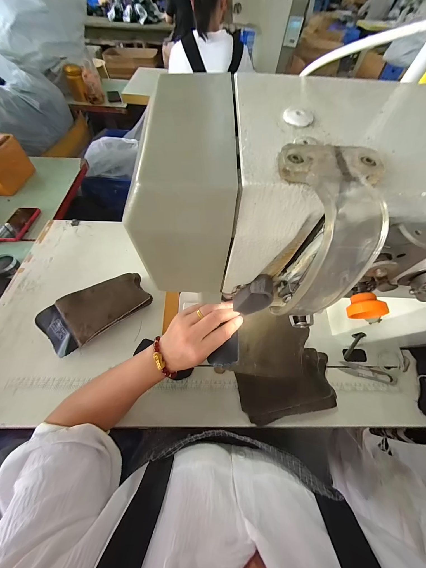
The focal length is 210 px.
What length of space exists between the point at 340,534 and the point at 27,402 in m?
0.53

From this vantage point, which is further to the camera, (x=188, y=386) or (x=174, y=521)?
(x=188, y=386)

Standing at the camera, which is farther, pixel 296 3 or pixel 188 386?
pixel 296 3

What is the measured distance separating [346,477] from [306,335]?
785 mm

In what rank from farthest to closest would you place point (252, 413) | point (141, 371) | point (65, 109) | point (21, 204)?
1. point (65, 109)
2. point (21, 204)
3. point (252, 413)
4. point (141, 371)

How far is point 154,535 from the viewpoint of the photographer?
0.657 feet

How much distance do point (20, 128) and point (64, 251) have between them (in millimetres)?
915

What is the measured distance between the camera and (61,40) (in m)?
1.25

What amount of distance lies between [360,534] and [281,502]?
0.07 metres

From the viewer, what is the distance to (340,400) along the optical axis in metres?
0.43

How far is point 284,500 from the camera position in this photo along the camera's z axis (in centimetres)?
24.1

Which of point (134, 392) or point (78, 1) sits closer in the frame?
point (134, 392)

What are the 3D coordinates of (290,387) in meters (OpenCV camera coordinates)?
(0.149, 0.199, 0.408)

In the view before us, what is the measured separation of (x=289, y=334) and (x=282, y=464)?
0.17 meters

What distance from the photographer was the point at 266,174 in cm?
10.4

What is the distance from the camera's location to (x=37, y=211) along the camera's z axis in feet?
2.53

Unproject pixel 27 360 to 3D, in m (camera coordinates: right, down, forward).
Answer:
(-0.388, 0.160, 0.443)

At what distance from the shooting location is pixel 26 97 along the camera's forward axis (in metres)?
0.96

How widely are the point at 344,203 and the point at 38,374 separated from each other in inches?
22.91

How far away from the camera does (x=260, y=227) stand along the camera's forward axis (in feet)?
0.38

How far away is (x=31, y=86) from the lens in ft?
3.14

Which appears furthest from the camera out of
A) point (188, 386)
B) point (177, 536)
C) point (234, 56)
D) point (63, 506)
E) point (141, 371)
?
point (234, 56)

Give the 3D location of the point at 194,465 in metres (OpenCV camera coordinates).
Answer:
(-0.024, 0.228, 0.266)
